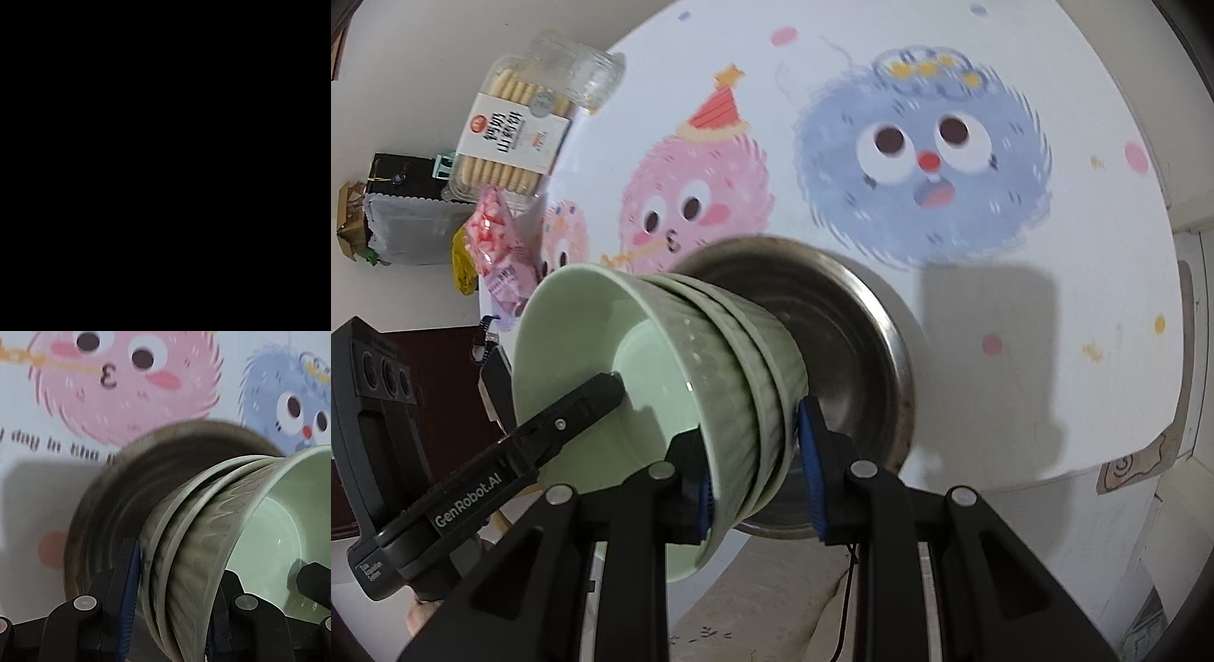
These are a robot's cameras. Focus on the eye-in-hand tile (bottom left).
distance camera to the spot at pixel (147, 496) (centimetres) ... 17.6
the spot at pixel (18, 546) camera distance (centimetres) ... 19.0
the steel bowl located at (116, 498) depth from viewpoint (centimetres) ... 16.4
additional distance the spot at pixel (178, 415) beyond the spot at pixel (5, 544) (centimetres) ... 4.1
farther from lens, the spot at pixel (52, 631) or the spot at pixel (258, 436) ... spot at pixel (258, 436)
